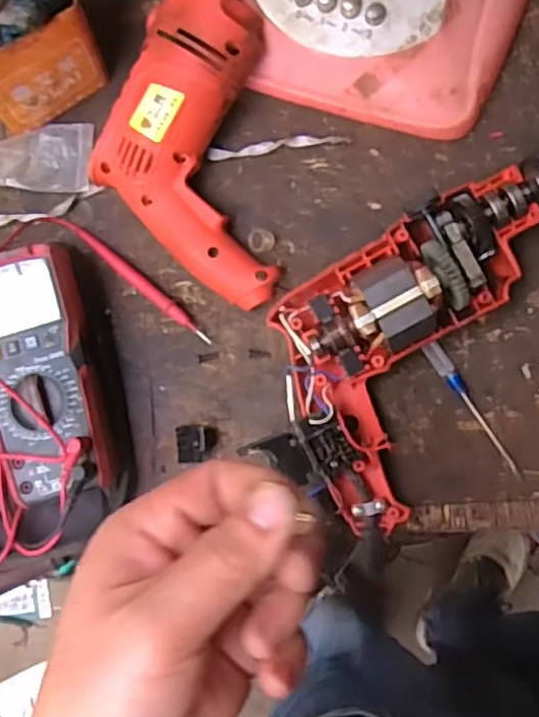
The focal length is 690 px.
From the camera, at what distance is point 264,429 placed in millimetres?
516

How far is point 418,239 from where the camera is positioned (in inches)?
19.19

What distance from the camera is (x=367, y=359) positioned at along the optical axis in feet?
1.57

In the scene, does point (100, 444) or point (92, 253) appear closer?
point (100, 444)

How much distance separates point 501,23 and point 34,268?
0.40 meters

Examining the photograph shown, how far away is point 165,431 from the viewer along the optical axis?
53.1 centimetres

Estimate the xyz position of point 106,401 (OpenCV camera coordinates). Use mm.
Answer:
(-123, 32, 515)

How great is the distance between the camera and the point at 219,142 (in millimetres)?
544

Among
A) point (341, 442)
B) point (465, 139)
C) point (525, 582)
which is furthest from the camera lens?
point (525, 582)

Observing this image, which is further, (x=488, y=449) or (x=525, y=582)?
(x=525, y=582)

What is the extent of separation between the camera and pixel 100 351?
521 mm

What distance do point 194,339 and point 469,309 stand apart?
204mm

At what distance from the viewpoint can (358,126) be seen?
1.765 ft

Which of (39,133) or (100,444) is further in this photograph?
(39,133)

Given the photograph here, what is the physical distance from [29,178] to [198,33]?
17.6 cm

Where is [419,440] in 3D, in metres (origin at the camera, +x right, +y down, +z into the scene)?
(0.109, 0.060, 0.506)

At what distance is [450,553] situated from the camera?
1.25 metres

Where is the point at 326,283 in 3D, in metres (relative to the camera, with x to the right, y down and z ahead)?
(0.040, -0.053, 0.492)

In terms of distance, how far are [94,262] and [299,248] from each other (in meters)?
0.16

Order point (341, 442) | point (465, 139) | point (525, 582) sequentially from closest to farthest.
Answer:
point (341, 442) < point (465, 139) < point (525, 582)

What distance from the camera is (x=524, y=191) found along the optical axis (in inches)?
18.63

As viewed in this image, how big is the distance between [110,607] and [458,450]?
344 mm

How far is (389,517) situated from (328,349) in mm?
126
